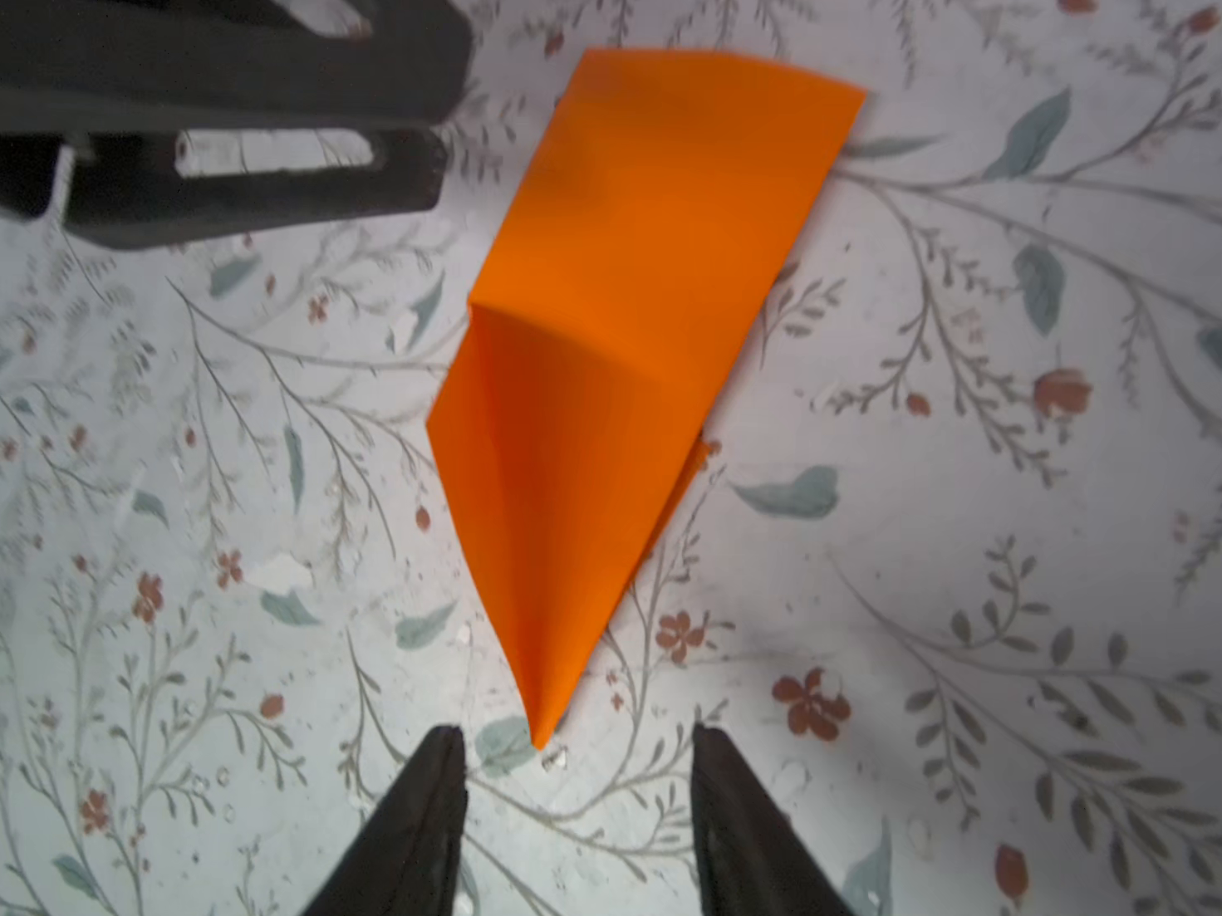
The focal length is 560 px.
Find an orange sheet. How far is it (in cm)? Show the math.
Position in the image: (684, 155)
Opposite edges: (482, 598), (732, 55)
Apparent size = √((732 − 482)² + (598 − 55)²) = 598 px
Physical size ≈ 18.4 cm
Depth = focal length × physical size / apparent size = 560 × 18.4 / 598 = 17.2 cm
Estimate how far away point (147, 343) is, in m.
0.27
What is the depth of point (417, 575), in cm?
18.8
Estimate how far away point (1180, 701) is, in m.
0.12
